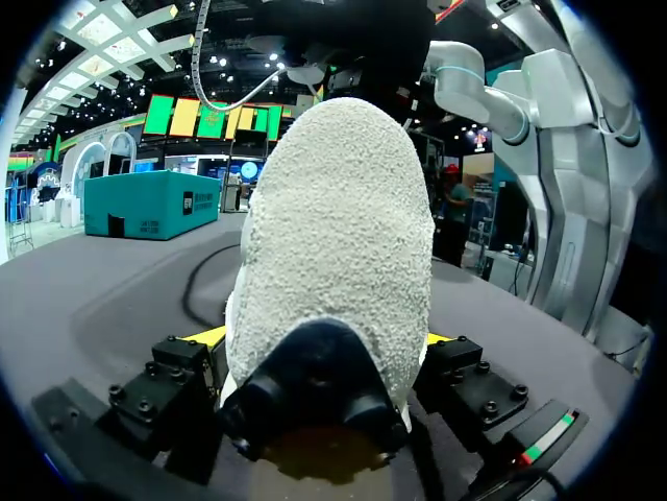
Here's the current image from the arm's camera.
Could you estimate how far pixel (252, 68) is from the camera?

Its depth is about 3729mm.

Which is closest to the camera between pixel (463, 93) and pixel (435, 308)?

Going with pixel (435, 308).

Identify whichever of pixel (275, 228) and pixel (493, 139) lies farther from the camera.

I think pixel (493, 139).

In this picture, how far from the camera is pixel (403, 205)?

Around 65mm.

